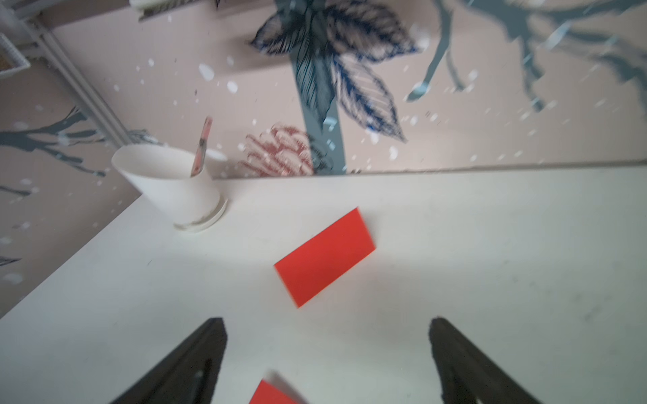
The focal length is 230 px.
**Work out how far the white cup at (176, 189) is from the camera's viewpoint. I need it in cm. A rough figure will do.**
42 cm

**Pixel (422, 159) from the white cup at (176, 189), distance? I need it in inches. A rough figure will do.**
20 in

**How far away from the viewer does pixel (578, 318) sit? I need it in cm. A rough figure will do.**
25 cm

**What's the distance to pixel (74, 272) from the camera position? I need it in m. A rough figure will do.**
0.48 m

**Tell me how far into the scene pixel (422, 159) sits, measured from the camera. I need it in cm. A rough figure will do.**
53 cm

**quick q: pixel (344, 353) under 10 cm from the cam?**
no

